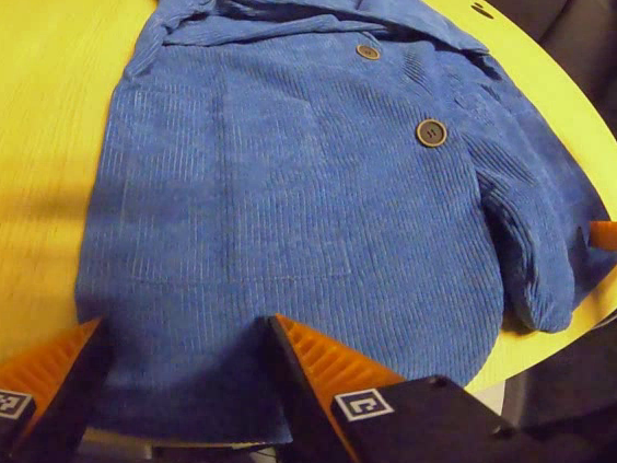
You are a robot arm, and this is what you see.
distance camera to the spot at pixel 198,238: 152 millimeters
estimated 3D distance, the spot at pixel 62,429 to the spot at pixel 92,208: 118 millimeters
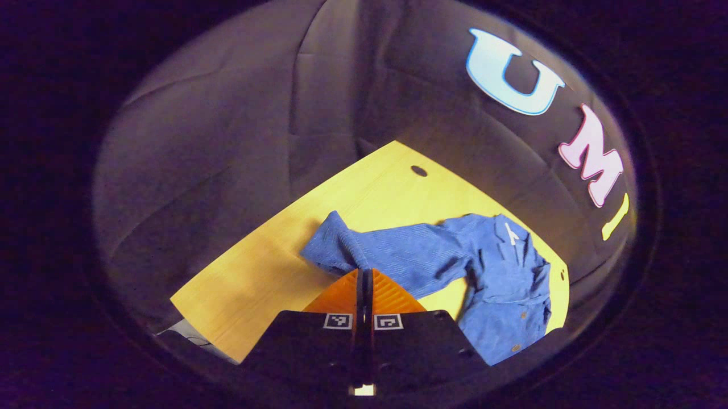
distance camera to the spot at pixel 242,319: 135 millimeters
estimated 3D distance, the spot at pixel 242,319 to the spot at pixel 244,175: 353 millimeters
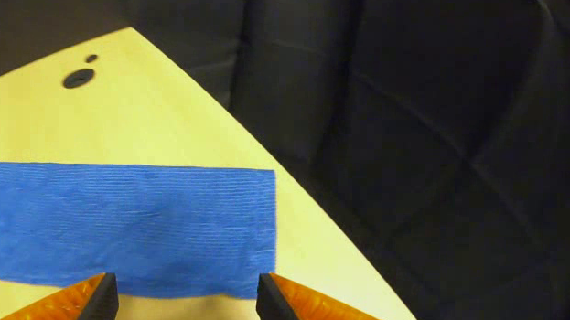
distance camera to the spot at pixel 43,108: 285 millimeters
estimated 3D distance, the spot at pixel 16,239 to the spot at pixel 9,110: 247 millimeters
